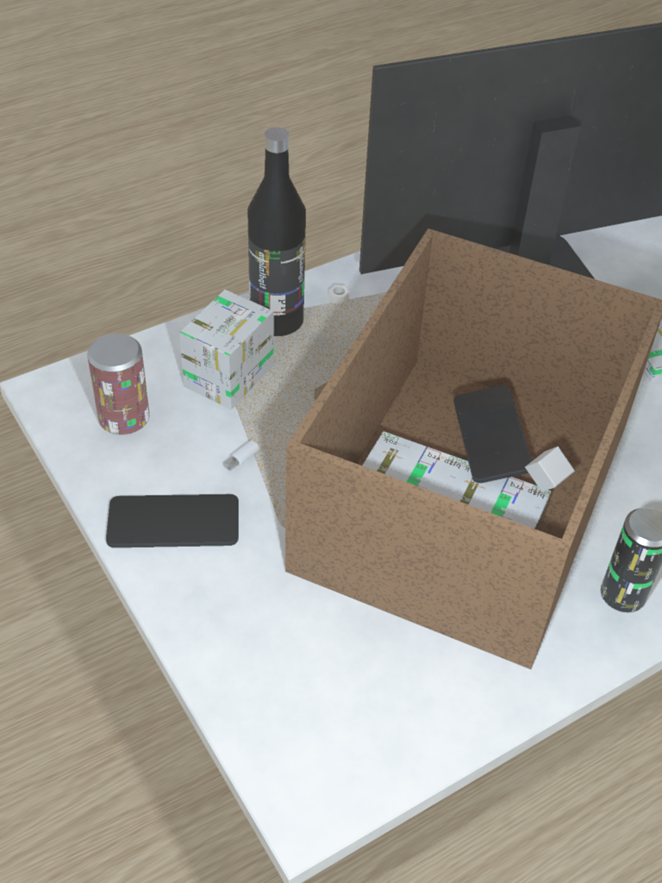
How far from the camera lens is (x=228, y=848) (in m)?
1.75

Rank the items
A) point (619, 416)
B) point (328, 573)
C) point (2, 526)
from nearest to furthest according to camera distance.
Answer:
point (619, 416) < point (328, 573) < point (2, 526)

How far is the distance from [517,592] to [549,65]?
671mm

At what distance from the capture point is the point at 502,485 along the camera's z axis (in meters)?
1.34

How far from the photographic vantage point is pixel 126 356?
1.40m

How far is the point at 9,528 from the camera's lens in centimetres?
214.4

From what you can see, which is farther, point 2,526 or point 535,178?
point 2,526

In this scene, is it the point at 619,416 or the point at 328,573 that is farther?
the point at 328,573

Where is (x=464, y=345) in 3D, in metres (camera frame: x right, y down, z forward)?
(0.175, -0.126, 1.518)

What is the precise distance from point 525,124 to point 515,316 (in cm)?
25.2

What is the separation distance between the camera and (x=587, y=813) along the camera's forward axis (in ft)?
5.94

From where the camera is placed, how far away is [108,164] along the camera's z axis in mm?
2916

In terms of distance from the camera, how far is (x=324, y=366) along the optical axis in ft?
5.15

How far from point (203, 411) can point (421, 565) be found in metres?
0.42

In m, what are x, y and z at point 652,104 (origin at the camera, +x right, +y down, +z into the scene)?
(0.425, -0.446, 1.527)

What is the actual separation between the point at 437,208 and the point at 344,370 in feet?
1.27

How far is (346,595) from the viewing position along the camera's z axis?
1.32 m
